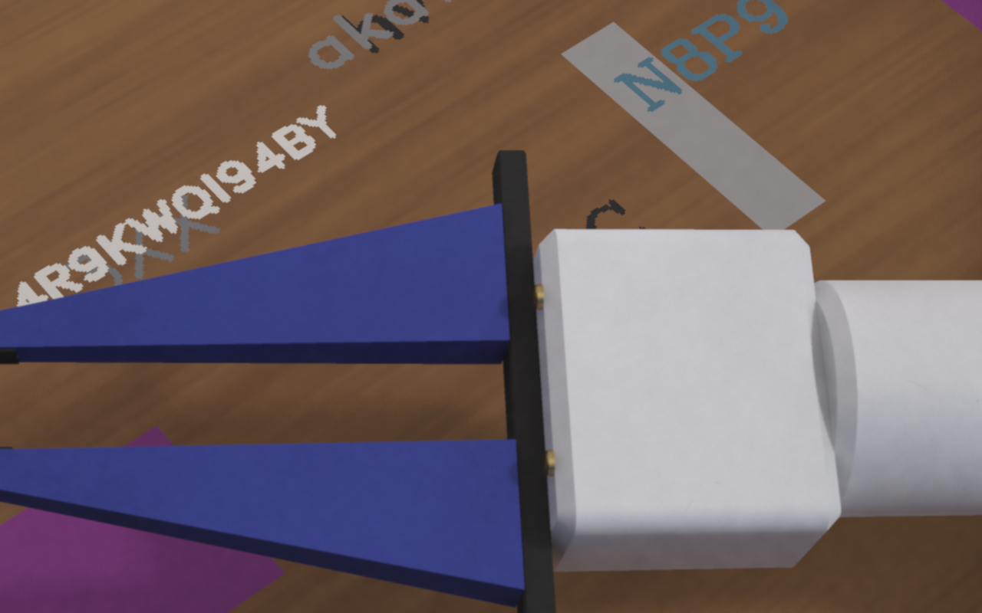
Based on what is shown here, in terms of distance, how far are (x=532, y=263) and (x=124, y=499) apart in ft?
0.305

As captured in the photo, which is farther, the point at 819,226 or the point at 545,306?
the point at 819,226

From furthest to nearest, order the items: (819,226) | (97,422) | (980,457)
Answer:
(819,226), (97,422), (980,457)

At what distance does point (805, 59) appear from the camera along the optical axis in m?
0.574

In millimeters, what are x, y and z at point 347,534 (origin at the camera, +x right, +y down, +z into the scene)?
(-27, 43, 392)

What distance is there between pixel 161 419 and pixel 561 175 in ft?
0.407

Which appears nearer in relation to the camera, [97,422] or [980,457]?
[980,457]

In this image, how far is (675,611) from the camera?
1.552ft

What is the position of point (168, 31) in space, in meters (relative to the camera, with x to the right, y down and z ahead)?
(-0.089, -0.076, 0.580)

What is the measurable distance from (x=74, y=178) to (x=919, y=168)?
0.727 feet

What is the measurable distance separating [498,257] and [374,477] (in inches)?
2.06

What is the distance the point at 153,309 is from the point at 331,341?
0.035m

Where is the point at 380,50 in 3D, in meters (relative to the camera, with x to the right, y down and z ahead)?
(-0.030, -0.071, 0.576)

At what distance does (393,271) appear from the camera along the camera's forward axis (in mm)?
413

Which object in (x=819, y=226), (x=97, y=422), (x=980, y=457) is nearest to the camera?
(x=980, y=457)

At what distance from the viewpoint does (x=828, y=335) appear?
40.6cm

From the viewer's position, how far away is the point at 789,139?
21.92 inches

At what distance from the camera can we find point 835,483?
1.307 feet

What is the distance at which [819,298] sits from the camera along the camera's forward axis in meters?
0.413

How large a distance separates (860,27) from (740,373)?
0.208 metres

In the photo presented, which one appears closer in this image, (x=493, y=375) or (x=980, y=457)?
(x=980, y=457)

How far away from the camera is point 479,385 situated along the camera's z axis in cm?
51.0

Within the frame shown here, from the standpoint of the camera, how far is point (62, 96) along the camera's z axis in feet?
1.857
